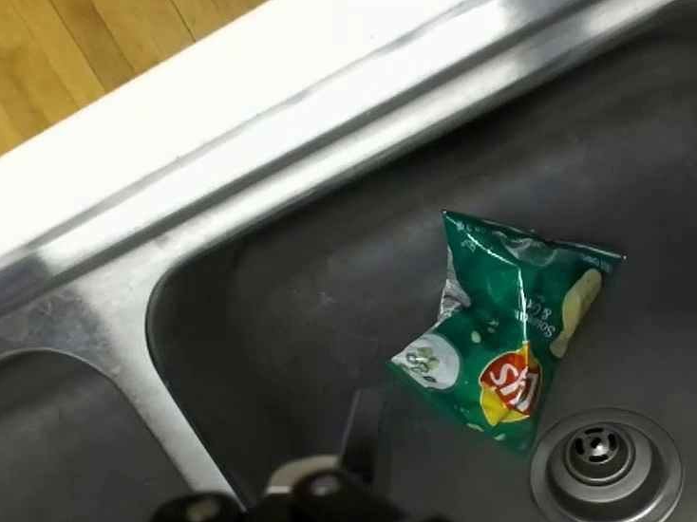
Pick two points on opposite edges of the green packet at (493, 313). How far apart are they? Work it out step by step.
True span ~ 12.1 cm
Edge pixels: (446, 410), (533, 232)
Span in the image = sqrt((533 - 446)**2 + (410 - 232)**2) = 198 px
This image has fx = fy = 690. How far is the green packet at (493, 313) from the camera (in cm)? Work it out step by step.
Distance from the camera = focal length * true span / span in the image = 690 * 12.1 / 198 = 42.2 cm
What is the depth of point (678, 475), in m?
0.519
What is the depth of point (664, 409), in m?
0.499
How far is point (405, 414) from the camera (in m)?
0.508
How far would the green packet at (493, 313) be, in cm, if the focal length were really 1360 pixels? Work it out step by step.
Distance from the camera = focal length * true span / span in the image = 1360 * 12.1 / 198 = 83.1 cm
